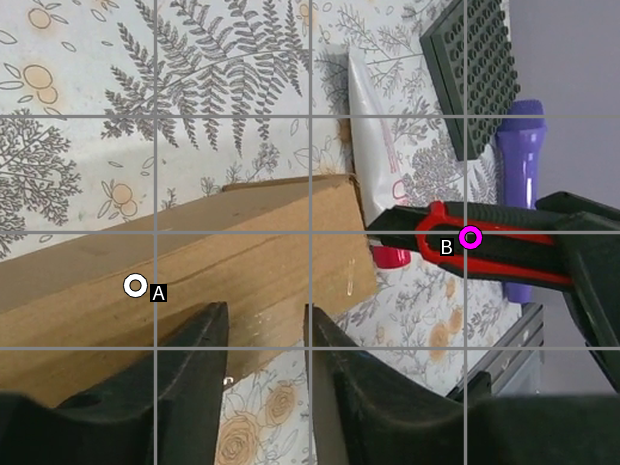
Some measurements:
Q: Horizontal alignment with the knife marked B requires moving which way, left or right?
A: right
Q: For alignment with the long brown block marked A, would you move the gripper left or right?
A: left
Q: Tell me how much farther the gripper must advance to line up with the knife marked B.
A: 1.9 inches
